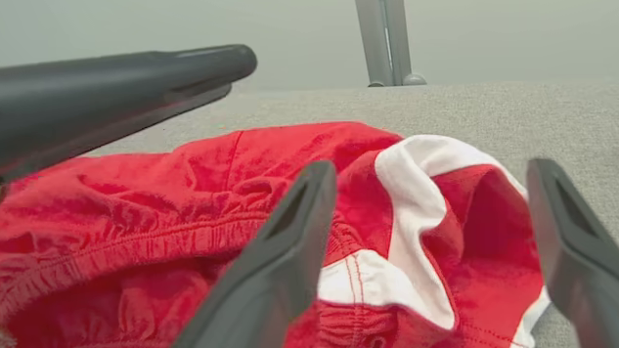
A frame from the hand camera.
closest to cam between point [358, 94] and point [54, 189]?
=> Point [54, 189]
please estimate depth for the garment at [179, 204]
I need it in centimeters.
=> Roughly 27.2 cm
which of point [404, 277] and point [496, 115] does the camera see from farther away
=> Point [496, 115]
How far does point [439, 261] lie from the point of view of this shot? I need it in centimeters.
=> Roughly 21.3 cm
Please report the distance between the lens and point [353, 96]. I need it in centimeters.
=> Roughly 45.6 cm
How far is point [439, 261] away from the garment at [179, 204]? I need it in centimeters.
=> Roughly 13.9 cm
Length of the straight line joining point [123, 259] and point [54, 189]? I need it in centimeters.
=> Roughly 5.8 cm
